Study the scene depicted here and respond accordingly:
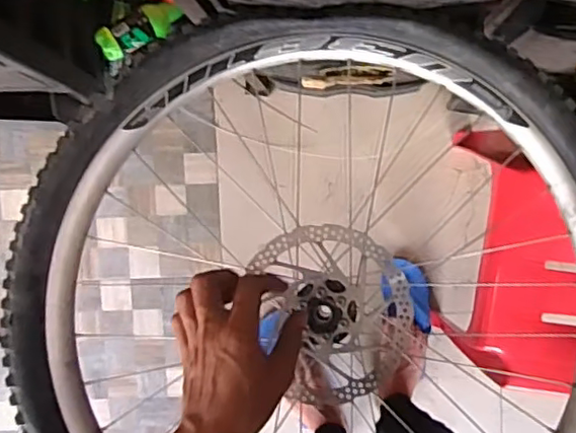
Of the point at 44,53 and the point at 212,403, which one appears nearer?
the point at 212,403

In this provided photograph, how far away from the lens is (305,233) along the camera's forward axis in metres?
0.623

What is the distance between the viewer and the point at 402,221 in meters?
1.337

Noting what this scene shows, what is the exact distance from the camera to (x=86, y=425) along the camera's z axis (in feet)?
2.232

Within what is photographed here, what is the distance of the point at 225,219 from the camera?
1337mm

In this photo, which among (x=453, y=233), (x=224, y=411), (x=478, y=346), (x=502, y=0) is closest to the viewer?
(x=224, y=411)

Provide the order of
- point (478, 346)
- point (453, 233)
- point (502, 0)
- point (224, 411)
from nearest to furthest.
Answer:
point (224, 411) → point (502, 0) → point (478, 346) → point (453, 233)

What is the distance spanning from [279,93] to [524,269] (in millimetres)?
639

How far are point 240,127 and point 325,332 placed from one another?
771mm

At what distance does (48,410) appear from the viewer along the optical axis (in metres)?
0.666

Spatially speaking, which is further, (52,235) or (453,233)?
(453,233)

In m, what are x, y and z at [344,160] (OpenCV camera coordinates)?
(0.124, -0.118, 1.310)

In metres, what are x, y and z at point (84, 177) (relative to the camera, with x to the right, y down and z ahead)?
(-0.217, -0.041, 0.688)

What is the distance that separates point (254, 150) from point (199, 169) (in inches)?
4.89

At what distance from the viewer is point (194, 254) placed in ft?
4.468

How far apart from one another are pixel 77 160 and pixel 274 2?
0.268 meters

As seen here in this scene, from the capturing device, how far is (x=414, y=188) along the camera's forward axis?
132.8cm

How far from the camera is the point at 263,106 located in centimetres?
129.8

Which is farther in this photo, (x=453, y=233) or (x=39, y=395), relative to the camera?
(x=453, y=233)

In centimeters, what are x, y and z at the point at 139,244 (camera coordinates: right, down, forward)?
(-31.4, 6.1, 135.4)

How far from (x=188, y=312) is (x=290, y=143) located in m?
0.821

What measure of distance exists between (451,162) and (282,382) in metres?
0.901

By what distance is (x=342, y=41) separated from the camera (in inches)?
26.40
